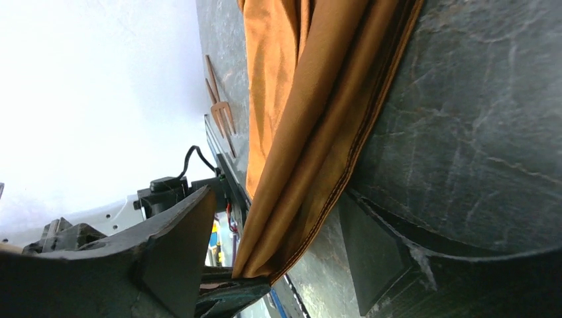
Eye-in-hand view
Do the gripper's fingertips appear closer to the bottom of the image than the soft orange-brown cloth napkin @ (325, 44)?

Yes.

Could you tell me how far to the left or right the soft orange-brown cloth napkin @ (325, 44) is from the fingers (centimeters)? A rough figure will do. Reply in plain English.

The arm's lateral step to align the jaws with the soft orange-brown cloth napkin @ (325, 44) is 2 cm right.

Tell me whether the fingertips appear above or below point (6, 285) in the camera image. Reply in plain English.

The fingertips appear above point (6, 285) in the camera image.

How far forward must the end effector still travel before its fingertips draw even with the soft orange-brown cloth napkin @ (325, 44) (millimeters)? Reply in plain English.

Along where the gripper points, the separation between its tips and the soft orange-brown cloth napkin @ (325, 44) is 17 mm.

